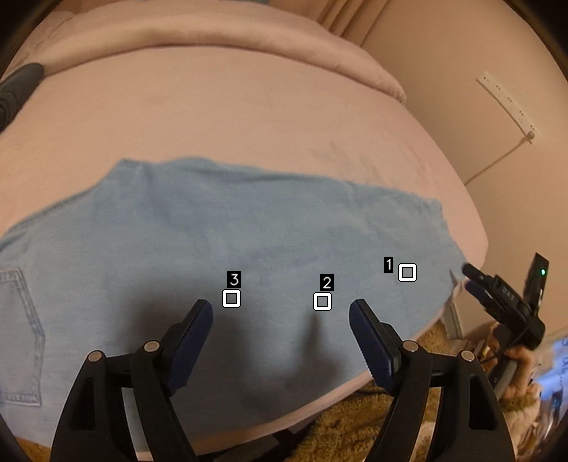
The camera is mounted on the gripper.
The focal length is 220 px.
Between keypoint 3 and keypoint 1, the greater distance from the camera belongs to keypoint 1.
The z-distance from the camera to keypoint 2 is 18.0 cm.
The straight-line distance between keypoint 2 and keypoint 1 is 12.7 cm.
